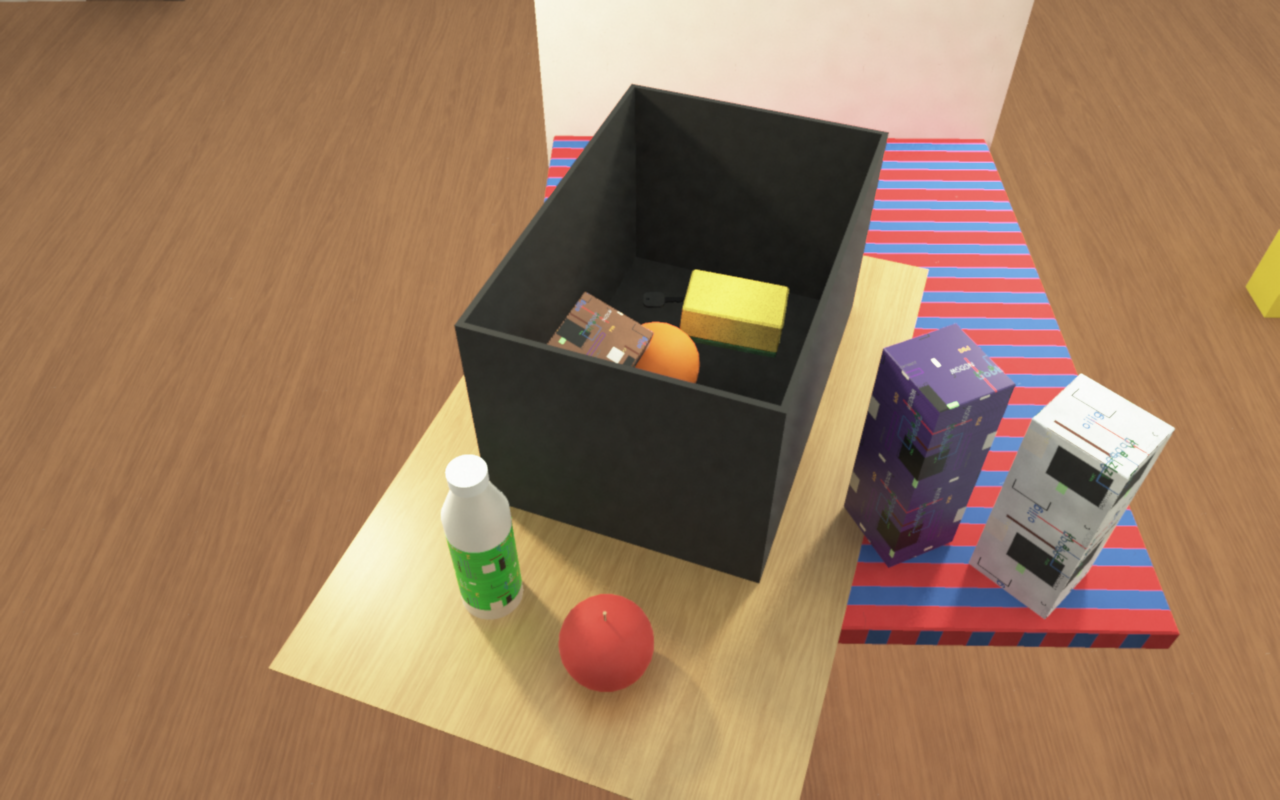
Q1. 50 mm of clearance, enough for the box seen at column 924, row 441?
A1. no

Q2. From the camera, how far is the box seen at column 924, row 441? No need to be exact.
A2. about 734 mm

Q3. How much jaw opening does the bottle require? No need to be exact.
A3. about 51 mm

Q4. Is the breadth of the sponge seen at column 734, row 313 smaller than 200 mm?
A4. yes

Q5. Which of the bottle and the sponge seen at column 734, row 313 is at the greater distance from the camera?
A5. the sponge

